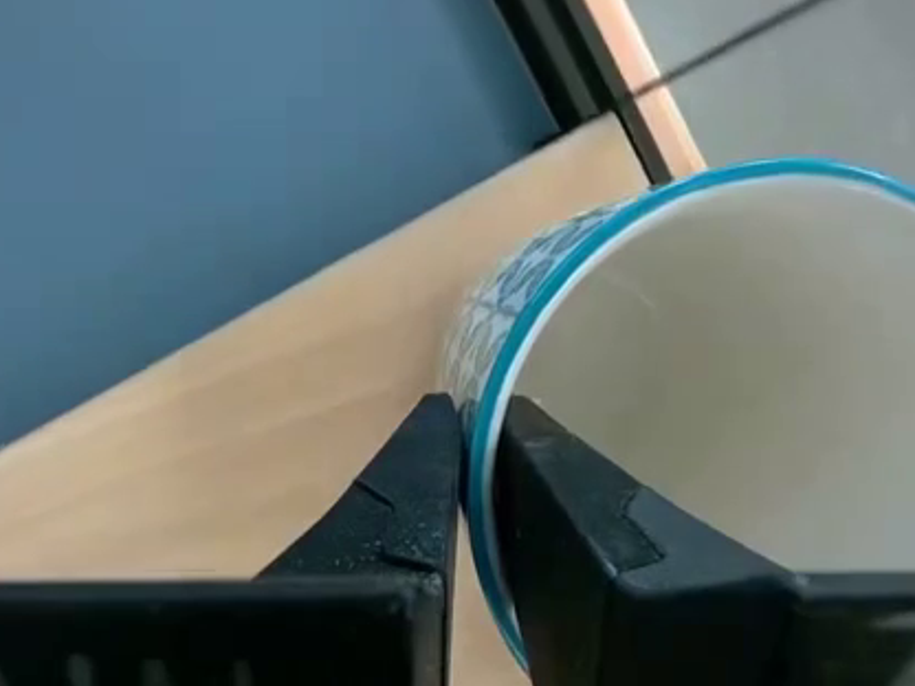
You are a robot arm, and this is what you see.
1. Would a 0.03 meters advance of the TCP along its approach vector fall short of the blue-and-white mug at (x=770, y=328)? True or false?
true
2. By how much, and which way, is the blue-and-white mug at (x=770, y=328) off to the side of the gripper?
right by 0.062 meters
